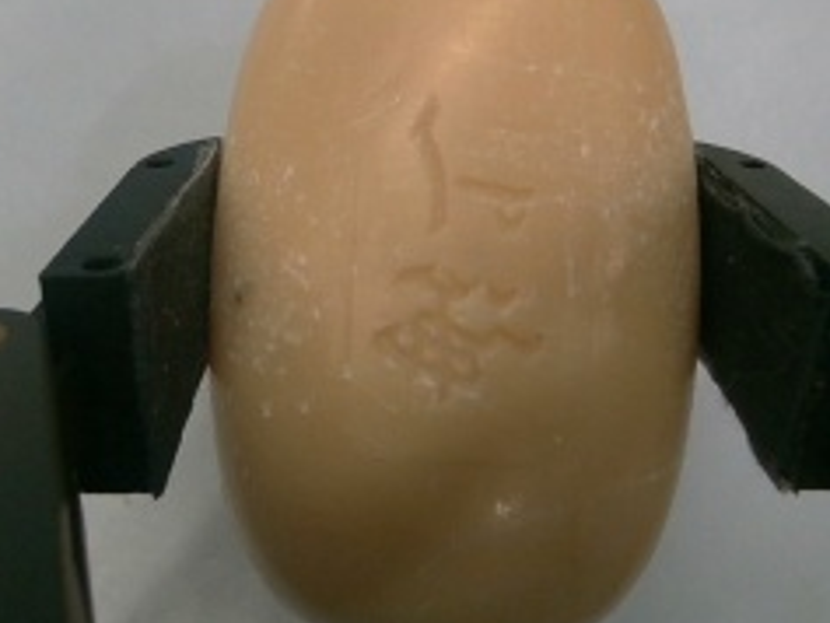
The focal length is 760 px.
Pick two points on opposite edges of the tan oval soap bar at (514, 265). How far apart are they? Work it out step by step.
True size ~ 5.5 cm
Edges: (215, 265), (695, 265)
Size in the image = 695 - 215 = 480 px
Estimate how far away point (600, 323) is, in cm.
7.7
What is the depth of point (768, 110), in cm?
14.6
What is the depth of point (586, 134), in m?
0.079
